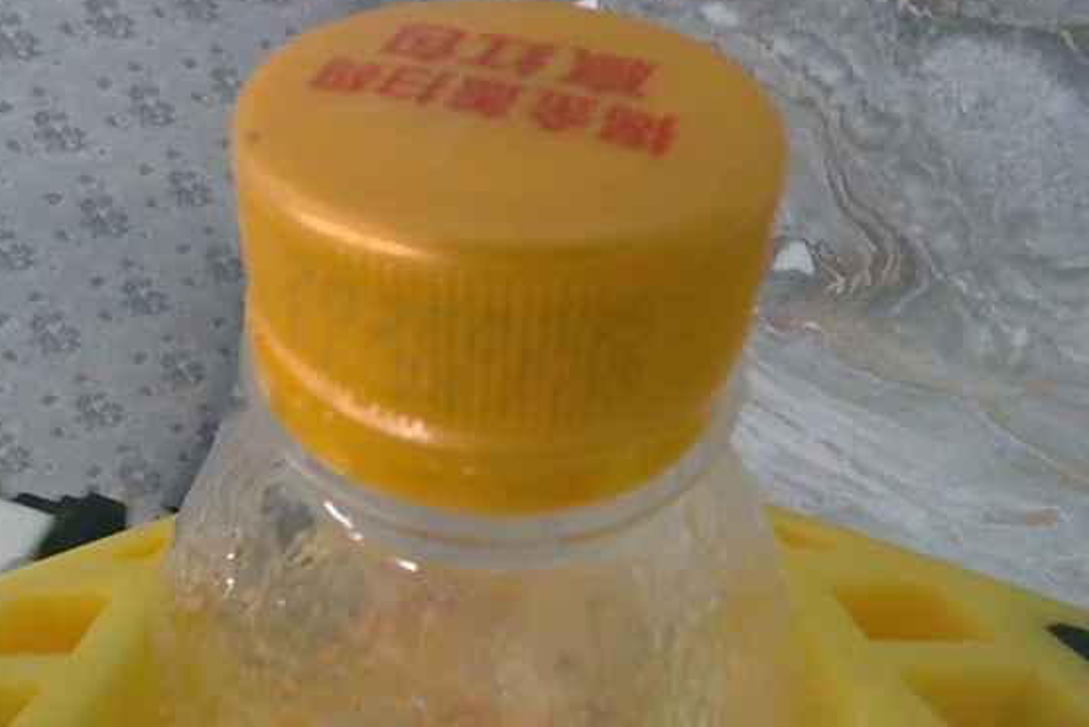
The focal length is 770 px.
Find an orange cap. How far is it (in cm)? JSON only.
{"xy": [509, 203], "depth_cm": 5.5}
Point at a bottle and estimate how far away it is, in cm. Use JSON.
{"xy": [473, 505], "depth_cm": 6.0}
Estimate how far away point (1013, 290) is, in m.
0.319
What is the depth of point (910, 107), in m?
0.377
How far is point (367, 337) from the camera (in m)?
0.056
